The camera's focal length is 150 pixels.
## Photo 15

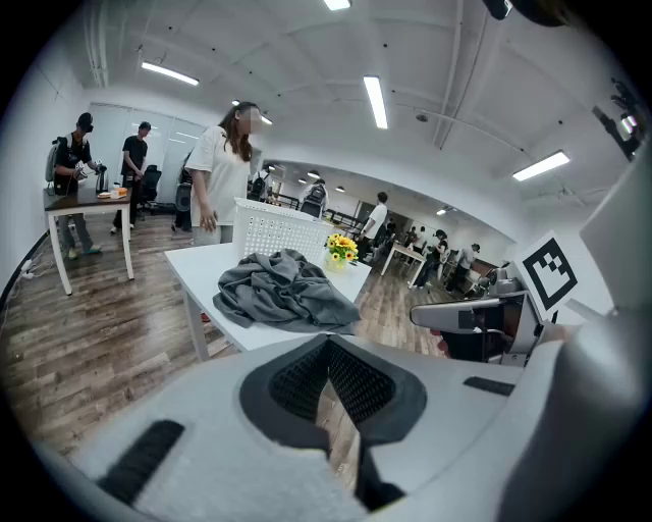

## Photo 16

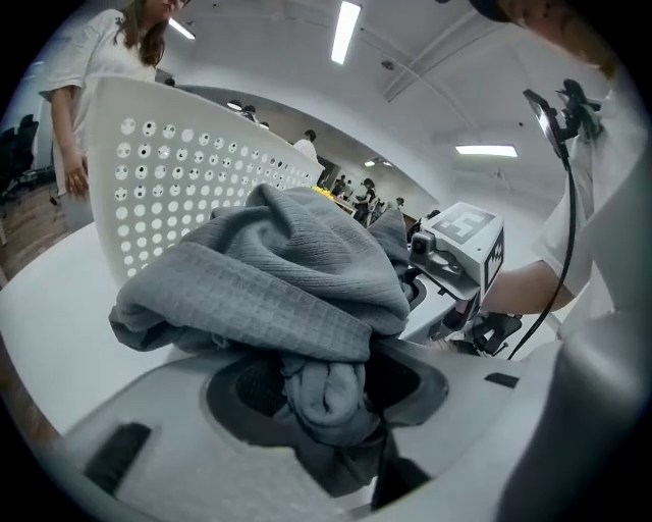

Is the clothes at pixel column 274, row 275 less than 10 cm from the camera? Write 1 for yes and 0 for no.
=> 1
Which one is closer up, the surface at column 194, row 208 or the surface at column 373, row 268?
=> the surface at column 373, row 268
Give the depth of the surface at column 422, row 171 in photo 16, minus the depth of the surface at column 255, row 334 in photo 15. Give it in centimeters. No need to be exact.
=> 305 cm
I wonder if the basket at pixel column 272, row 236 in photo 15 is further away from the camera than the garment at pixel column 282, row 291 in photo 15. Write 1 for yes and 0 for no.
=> 1
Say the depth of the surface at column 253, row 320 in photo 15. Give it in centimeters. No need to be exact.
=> 30 cm
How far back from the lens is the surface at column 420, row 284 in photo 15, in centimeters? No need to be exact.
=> 340 cm
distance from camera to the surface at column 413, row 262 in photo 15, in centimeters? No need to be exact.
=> 404 cm
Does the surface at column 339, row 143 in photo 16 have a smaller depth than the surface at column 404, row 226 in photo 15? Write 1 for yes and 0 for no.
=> 1
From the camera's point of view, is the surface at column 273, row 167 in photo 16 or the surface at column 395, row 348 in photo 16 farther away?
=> the surface at column 273, row 167 in photo 16
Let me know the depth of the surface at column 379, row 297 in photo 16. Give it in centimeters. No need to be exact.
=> 7 cm
